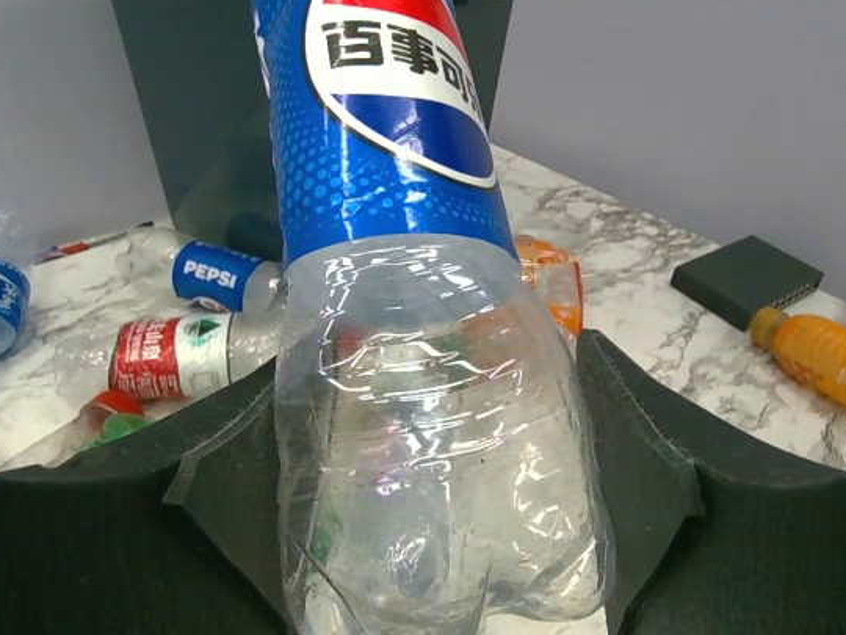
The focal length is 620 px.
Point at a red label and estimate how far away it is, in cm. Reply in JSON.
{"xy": [144, 361], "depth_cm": 45.1}
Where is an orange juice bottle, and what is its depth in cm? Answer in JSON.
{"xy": [845, 364], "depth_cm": 53.6}
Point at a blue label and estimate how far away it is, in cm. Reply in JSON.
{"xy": [381, 152], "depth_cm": 10.4}
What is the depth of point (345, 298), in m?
0.097
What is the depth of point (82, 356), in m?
0.447
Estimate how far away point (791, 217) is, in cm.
75.2
